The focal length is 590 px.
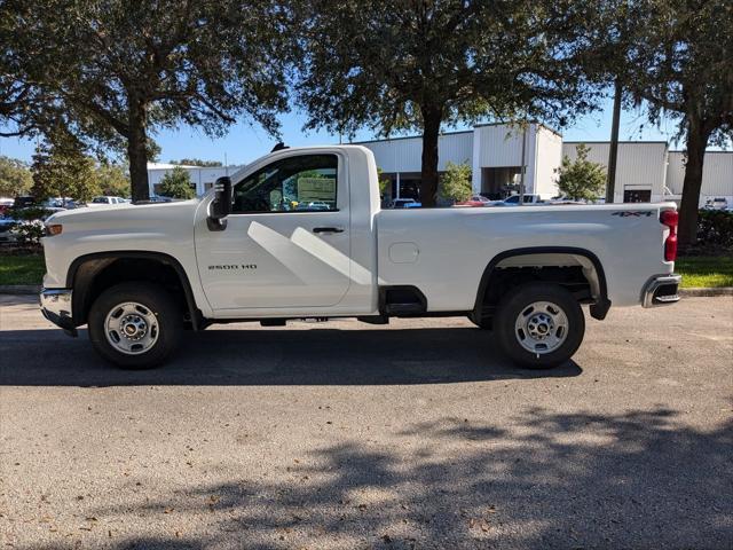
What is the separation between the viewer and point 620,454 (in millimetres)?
3883

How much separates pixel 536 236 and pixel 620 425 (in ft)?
6.11

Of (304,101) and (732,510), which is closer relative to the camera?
(732,510)

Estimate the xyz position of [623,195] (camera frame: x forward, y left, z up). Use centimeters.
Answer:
(6016, -2615, 810)

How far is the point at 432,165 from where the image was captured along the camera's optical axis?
15062 millimetres

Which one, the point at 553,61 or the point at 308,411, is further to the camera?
the point at 553,61

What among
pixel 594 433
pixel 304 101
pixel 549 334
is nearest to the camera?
pixel 594 433

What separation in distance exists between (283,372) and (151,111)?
1373 cm

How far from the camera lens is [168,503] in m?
3.26

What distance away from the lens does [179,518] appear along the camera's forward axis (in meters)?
3.10

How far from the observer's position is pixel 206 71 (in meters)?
13.1

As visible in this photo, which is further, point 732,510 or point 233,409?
point 233,409

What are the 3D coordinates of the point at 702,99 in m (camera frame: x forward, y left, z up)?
(12.33, -7.01, 3.66)

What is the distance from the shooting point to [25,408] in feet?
15.6

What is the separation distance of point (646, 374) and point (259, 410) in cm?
365

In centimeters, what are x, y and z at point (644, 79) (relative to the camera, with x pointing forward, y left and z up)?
(1204, -565, 398)

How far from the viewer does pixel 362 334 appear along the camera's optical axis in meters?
7.27

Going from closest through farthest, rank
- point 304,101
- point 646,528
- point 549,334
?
1. point 646,528
2. point 549,334
3. point 304,101

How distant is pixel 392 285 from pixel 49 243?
10.5 ft

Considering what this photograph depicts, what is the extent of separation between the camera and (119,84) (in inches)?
553

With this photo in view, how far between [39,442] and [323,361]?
8.87 ft

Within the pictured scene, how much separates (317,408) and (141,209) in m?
2.46

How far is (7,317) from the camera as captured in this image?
8.59 metres
